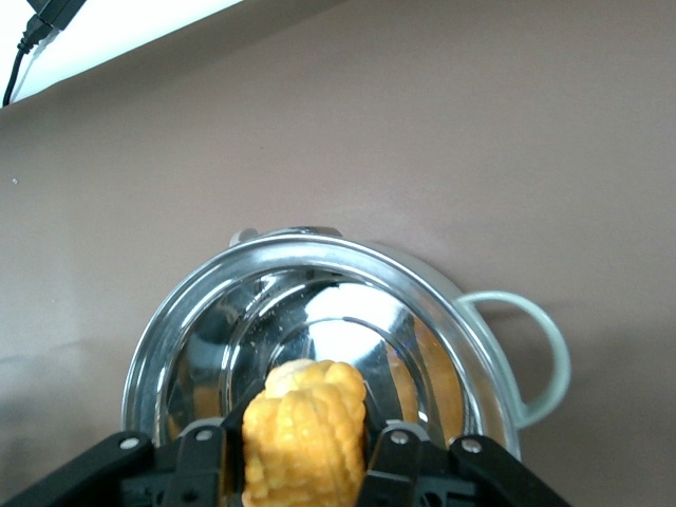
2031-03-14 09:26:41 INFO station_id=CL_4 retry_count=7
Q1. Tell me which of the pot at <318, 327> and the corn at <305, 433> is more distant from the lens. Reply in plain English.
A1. My answer is the pot.

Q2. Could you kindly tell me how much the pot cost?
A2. I'm sorry, but the photo can't tell me the pot's price.

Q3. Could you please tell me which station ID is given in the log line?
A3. The station ID is CL_4.

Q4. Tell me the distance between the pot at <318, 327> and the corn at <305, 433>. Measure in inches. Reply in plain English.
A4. I get 7.9 in.

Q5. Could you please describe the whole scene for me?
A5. A black gripper is holding a yellow piece of corn in front of a pot with a shiny metal interior and a pale handle. The pot sits on a plain brownish-grey surface. A black cable is visible in the top left corner against a bright white area.

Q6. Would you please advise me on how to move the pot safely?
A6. Lift it by its handles, keeping it level.

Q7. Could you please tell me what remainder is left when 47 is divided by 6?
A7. The remainder is 5.

